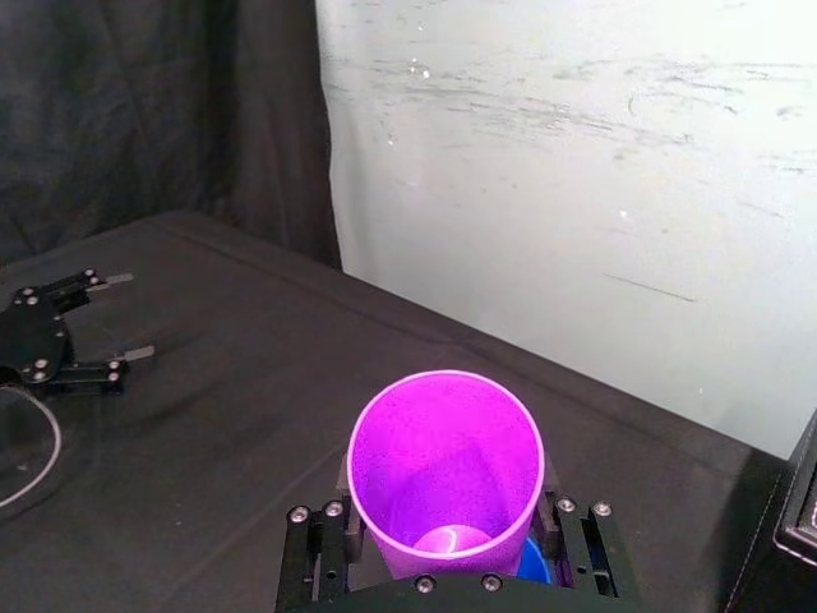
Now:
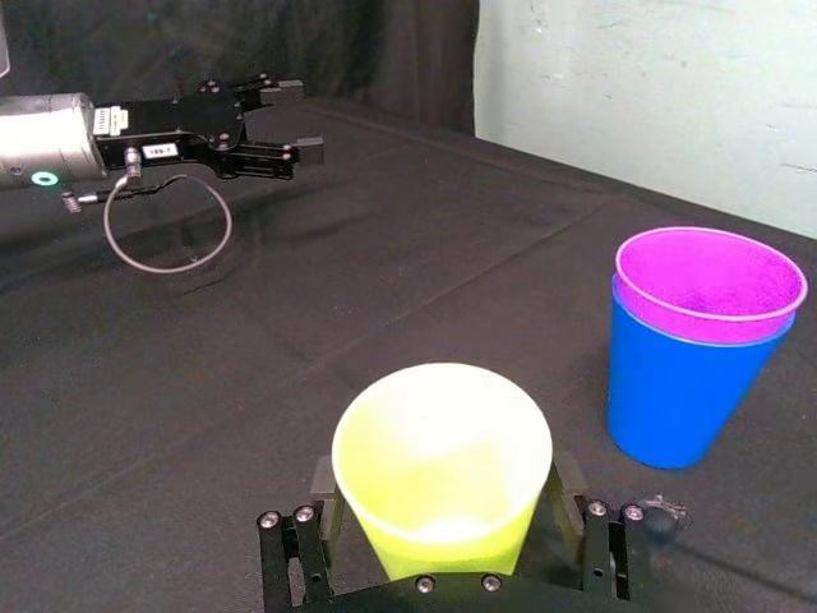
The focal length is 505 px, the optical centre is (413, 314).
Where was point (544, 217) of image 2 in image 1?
[390, 376]
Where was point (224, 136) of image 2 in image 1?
[40, 362]
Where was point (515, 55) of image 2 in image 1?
[371, 161]
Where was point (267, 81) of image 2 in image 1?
[94, 278]
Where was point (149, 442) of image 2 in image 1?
out of view
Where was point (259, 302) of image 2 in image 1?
[97, 522]
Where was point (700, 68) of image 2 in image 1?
[528, 190]
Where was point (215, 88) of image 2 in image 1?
[31, 299]
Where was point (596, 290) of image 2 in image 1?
hidden
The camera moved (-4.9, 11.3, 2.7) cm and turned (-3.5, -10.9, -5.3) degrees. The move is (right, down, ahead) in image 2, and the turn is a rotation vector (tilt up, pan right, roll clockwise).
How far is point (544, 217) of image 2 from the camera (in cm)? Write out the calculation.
Same point in image 1: (390, 376)
Lens distortion: small
Corrected for the turn = (390, 376) rotated by (3.5, 10.9, 5.3) degrees = (482, 347)
Disparity in y = 347 - 217 = 130 px
Pixels from centre = 347 - 314 = 33 px
Depth = (focal length × move down - pixels from centre × move ahead) / disparity = (505 × 11.3 - 33 × 2.7) / 130 = (5706.5 - 89.1) / 130 = 5617.4 / 130 = 43.2 cm
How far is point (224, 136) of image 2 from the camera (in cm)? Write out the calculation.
Same point in image 1: (40, 362)
Lens distortion: small
Corrected for the turn = (40, 362) rotated by (3.5, 10.9, 5.3) degrees = (171, 301)
Disparity in y = 301 - 136 = 165 px
Pixels from centre = 301 - 314 = -13 px
Depth = (focal length × move down - pixels from centre × move ahead) / disparity = (505 × 11.3 - (-13) × 2.7) / 165 = (5706.5 - (-35.1)) / 165 = 5741.6 / 165 = 34.8 cm
